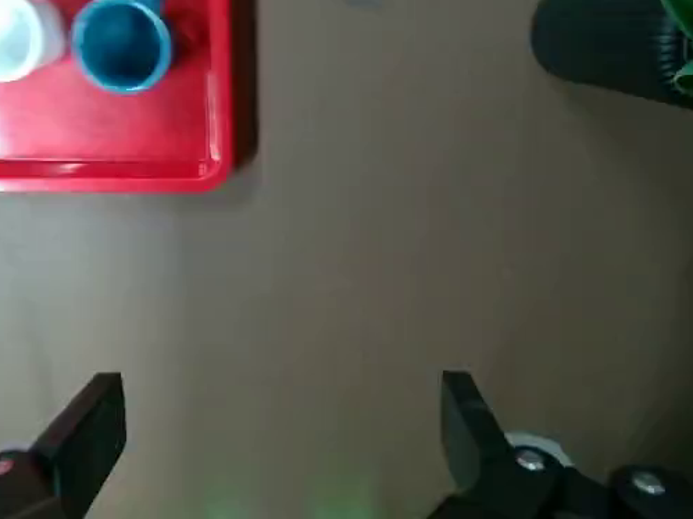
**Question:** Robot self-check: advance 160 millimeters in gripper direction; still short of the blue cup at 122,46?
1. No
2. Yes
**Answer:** 2

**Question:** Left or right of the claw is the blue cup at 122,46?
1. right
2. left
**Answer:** 2

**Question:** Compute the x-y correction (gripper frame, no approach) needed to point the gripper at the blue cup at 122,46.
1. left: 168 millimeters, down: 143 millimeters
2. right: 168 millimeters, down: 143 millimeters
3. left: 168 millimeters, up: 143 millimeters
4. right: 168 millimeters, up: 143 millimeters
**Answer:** 3

